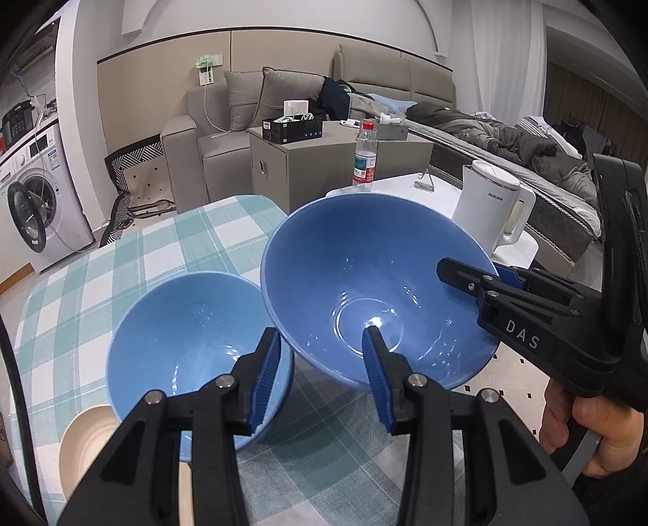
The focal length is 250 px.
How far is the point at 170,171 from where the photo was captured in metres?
1.00

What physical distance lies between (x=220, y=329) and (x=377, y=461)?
20.7 cm

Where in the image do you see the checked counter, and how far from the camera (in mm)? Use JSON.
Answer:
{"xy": [154, 251], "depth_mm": 388}

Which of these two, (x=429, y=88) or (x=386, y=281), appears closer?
(x=386, y=281)

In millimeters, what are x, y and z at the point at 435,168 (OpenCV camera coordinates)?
(724, -644, 1388)

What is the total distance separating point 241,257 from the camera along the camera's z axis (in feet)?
1.26

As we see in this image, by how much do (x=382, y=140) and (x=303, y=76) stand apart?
87.0 cm

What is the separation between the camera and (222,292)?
0.22m

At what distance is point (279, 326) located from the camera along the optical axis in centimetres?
12.0

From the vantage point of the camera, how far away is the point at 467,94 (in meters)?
2.23

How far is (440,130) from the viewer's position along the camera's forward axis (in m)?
1.42

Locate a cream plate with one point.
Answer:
[81,437]

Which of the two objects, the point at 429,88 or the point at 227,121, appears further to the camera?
the point at 429,88

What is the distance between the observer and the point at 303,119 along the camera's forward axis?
2.390ft

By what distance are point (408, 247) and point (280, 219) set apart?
1.020 ft

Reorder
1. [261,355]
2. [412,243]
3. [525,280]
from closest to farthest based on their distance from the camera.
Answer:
[261,355]
[525,280]
[412,243]

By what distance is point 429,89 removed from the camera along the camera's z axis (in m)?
2.14

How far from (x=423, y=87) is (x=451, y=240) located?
116.75 inches

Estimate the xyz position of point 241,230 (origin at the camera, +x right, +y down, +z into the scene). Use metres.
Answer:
(-0.148, -0.070, 0.439)
